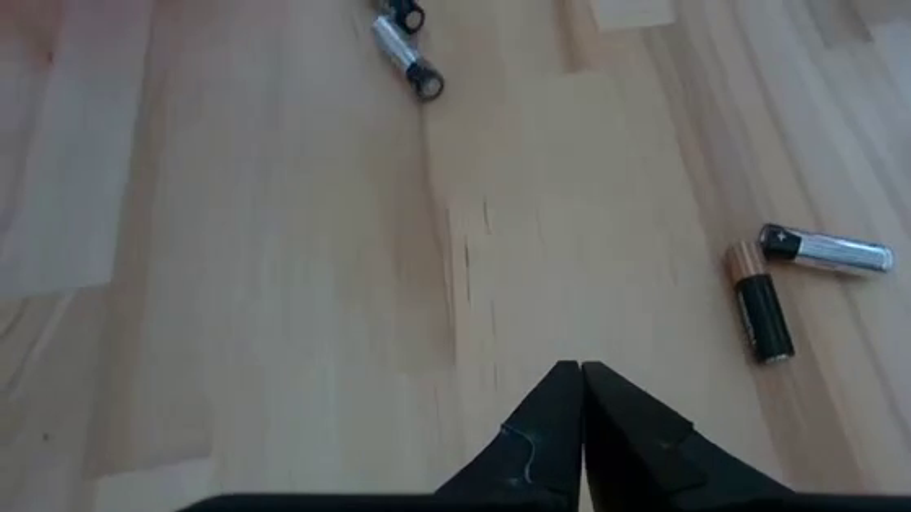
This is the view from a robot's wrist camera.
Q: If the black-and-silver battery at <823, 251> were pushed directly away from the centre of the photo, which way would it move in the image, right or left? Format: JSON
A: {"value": "right"}
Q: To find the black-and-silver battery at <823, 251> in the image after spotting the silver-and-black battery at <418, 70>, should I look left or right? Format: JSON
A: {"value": "right"}
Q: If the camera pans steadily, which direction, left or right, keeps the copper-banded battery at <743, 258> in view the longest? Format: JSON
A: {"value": "right"}
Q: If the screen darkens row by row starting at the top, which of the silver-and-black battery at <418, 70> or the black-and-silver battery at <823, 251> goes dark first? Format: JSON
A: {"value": "the silver-and-black battery"}
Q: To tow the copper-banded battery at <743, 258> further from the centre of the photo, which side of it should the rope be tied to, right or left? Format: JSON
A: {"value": "right"}
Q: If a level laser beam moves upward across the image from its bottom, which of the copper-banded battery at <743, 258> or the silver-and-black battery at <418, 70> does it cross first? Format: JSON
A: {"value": "the copper-banded battery"}
